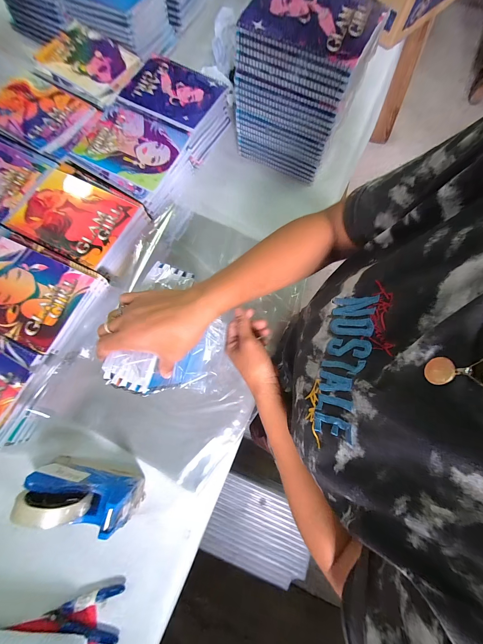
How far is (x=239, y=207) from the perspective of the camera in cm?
55.8

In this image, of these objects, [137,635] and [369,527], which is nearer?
[369,527]

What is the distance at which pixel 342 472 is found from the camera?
194 millimetres

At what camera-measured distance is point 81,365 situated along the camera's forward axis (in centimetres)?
45.5

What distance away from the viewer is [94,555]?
393 millimetres

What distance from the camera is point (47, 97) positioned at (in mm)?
516

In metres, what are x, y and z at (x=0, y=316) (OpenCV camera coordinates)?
(-0.404, -0.010, 0.399)

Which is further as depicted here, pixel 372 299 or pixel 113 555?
pixel 113 555

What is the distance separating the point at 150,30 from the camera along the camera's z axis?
627 mm

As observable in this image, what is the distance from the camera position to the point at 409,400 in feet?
0.505

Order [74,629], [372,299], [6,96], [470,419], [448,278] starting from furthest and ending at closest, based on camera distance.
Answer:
[6,96] > [74,629] > [372,299] > [448,278] > [470,419]

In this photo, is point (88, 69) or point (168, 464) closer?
point (168, 464)

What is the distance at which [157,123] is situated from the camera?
0.497 m

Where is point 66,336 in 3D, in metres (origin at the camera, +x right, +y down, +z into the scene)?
(-0.302, 0.025, 0.411)

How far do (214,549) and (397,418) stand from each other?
87.8 cm

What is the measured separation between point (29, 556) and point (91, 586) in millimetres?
111

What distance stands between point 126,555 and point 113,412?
0.757ft

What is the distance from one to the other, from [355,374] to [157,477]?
0.403 metres

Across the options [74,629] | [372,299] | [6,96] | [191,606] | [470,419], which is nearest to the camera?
[470,419]

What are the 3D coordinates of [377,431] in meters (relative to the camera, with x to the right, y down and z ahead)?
(0.094, 0.076, 0.165)

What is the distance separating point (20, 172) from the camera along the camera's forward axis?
47.0cm

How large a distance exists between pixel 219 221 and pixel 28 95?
488mm

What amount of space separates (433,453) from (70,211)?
1.970ft
